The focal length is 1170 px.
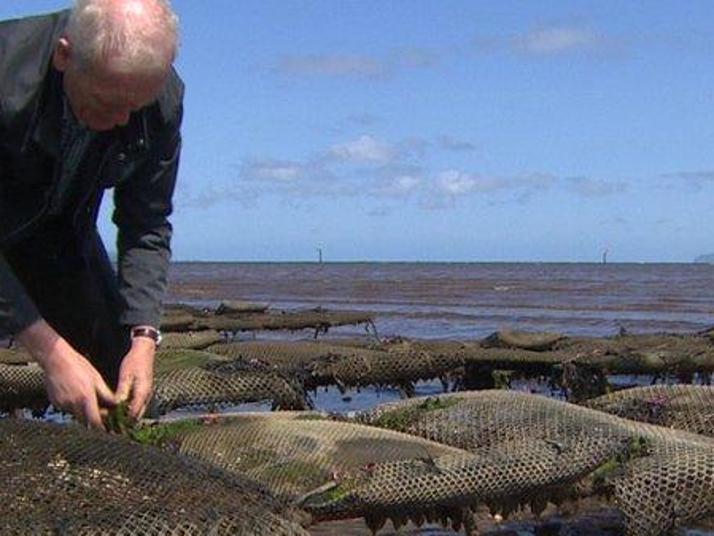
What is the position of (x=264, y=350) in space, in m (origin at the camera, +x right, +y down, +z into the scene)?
(-0.81, 0.72, 10.14)

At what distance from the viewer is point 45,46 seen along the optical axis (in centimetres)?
334

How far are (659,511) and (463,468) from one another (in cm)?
68

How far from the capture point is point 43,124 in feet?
11.3

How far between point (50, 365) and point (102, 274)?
1.00 m

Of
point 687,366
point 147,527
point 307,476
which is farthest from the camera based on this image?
point 687,366

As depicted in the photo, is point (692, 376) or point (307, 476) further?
point (692, 376)

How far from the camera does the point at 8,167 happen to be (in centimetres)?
367

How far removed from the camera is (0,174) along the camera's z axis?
144 inches

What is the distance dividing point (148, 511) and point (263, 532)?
0.99 ft

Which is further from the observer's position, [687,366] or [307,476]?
[687,366]

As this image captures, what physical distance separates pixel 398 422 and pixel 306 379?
3.50 metres

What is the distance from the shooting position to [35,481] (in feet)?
10.5

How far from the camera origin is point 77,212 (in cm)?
405

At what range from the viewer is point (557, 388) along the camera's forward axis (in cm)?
1061

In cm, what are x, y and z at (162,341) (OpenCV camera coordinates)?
(-185, 70, 1106)

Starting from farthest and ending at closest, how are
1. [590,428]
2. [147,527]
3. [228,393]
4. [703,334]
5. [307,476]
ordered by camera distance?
[703,334] > [228,393] > [590,428] > [307,476] > [147,527]

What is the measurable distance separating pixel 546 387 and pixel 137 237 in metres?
9.14

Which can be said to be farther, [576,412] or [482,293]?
[482,293]

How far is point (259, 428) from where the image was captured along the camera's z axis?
450 centimetres

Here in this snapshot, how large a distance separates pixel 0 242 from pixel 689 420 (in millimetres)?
3100

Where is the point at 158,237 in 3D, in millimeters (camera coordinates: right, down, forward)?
(-698, -106, 4057)

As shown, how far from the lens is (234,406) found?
8.29 meters
